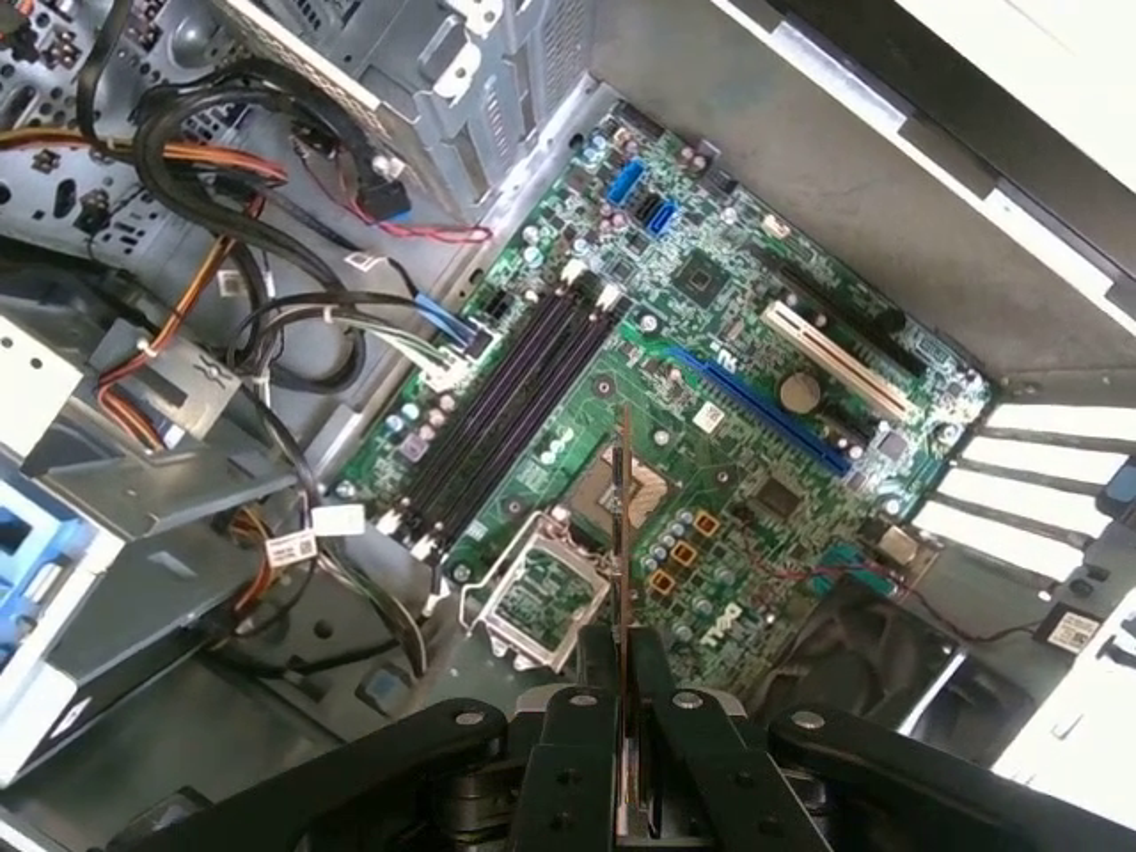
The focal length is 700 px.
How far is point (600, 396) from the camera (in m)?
0.350
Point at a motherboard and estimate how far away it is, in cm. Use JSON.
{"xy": [799, 409], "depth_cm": 34.8}
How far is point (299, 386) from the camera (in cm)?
35.6
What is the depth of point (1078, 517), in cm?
25.7
